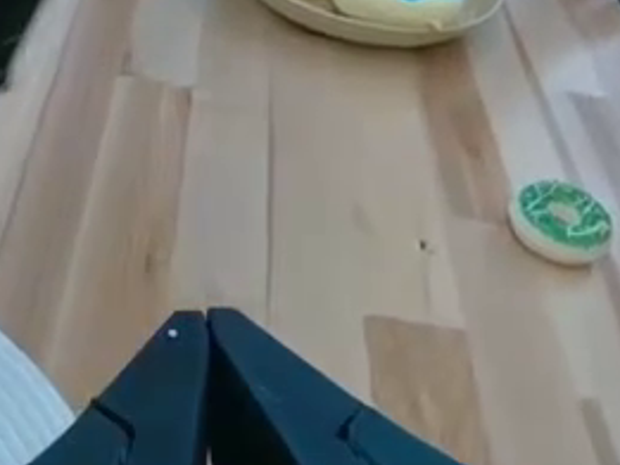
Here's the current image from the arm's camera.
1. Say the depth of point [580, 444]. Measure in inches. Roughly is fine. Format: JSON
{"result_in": 14}
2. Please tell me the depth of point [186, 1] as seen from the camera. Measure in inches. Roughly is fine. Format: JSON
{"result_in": 20}
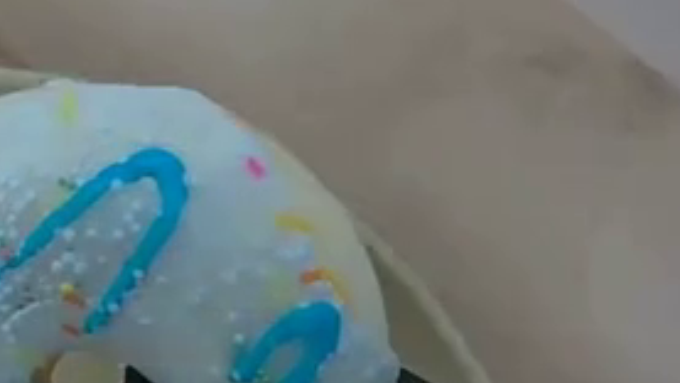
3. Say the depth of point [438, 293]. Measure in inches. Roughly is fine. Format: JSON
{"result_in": 6}
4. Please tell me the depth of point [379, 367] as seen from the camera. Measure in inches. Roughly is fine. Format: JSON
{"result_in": 4}
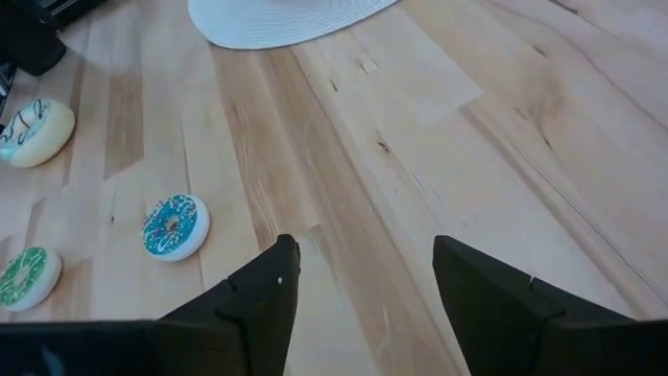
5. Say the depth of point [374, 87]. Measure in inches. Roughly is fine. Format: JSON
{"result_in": 10}
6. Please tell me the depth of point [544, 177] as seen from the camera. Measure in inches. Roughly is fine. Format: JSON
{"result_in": 7}
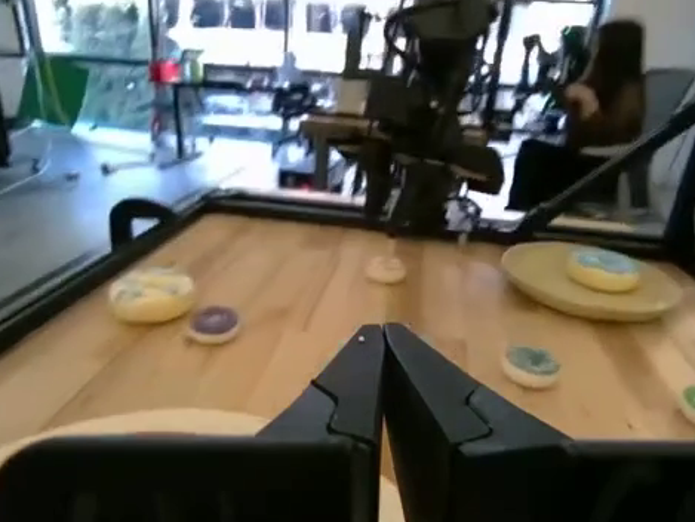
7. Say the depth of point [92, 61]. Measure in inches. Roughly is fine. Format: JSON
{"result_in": 167}
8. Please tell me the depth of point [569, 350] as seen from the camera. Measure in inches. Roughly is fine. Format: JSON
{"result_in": 19}
